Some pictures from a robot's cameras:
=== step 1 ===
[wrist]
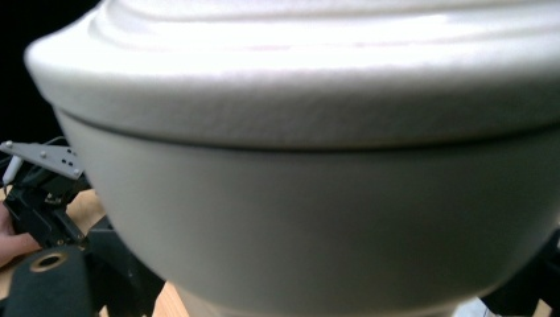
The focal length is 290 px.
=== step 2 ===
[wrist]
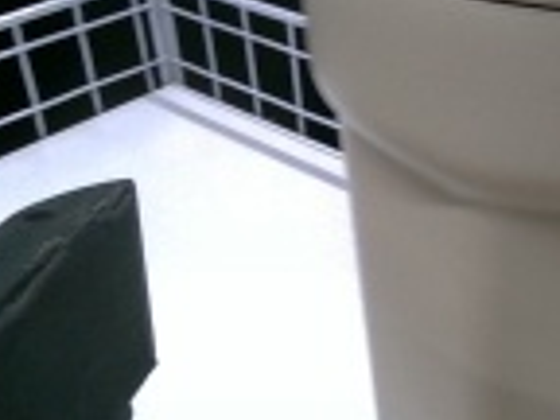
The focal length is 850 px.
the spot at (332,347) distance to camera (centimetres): 24
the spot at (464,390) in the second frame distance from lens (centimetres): 13
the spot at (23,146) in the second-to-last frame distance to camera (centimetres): 32
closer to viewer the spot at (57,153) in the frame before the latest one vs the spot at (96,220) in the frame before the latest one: spot at (57,153) in the frame before the latest one
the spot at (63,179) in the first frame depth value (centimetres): 36
